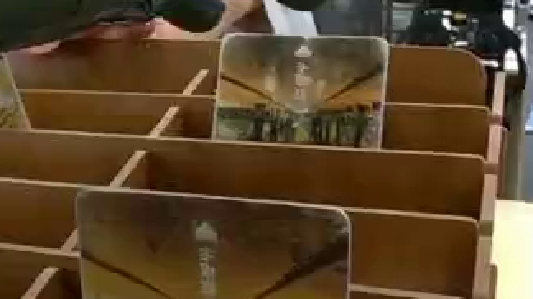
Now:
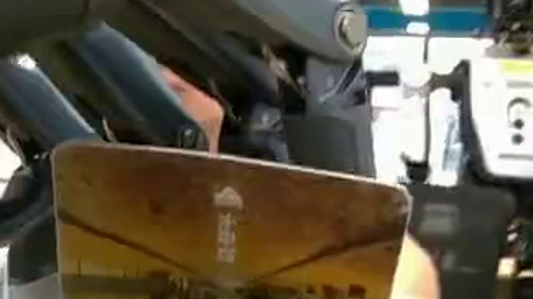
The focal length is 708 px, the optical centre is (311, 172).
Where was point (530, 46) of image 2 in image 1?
out of view
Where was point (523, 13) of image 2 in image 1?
out of view
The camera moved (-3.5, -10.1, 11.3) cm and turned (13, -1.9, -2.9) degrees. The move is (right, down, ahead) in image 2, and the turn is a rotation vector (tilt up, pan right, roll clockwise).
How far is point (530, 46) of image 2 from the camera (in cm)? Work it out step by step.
Match in image 1: out of view, so can't triangulate
Depth ~ 189.4 cm
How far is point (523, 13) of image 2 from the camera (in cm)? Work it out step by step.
Match in image 1: out of view, so can't triangulate
Depth ~ 191.7 cm
